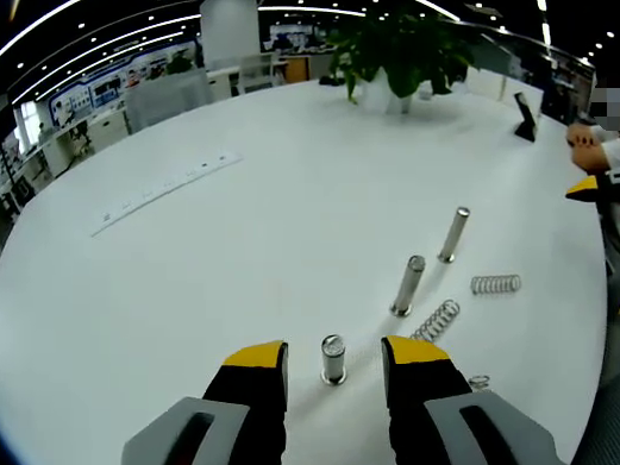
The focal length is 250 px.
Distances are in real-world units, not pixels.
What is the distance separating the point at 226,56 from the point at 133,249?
519.0 cm

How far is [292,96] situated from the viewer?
2.596 ft

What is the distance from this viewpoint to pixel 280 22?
14.144ft

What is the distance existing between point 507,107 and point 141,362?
4.910 ft

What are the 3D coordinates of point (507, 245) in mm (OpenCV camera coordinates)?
(225, 17, 225)

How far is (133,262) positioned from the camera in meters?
0.245

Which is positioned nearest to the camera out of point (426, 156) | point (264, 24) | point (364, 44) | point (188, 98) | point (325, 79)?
point (426, 156)

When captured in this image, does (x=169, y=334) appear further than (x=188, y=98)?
No

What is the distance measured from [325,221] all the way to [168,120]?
0.819m

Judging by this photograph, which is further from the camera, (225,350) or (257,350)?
(225,350)

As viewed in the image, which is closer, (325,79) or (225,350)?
(225,350)

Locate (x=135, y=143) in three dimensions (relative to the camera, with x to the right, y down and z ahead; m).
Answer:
(-0.546, -0.266, 0.607)

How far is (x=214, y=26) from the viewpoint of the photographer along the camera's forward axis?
11.286ft

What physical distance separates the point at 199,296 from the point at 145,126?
1158 millimetres

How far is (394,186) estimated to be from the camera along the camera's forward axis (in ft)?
1.064

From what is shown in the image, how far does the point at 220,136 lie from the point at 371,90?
1.291 ft

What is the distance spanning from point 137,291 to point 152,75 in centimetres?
668.2

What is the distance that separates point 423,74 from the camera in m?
0.475

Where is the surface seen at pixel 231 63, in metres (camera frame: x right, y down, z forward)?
(-1.191, -2.413, 2.937)

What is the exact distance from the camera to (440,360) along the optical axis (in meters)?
0.077

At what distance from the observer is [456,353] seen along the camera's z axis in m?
0.152

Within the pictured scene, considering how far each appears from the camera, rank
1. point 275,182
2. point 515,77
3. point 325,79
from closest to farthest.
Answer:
1. point 275,182
2. point 325,79
3. point 515,77

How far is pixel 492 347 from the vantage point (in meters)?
0.148
